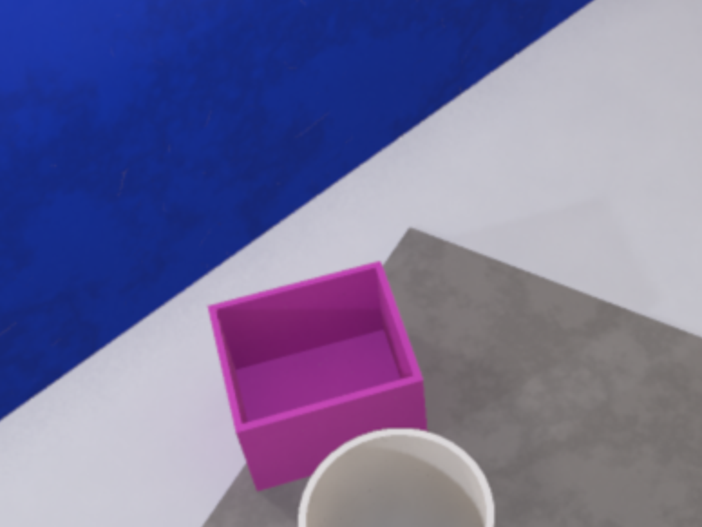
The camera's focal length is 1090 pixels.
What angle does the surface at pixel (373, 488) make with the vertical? 0 deg
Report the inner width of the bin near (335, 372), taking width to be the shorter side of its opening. 0.07 metres
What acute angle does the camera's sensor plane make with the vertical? 51 deg
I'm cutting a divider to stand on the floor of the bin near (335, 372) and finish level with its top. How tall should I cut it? 0.06 metres
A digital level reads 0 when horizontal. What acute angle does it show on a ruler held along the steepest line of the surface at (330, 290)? 90 deg
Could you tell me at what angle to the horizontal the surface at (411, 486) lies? 90 deg
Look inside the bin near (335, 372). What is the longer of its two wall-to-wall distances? 0.09 metres
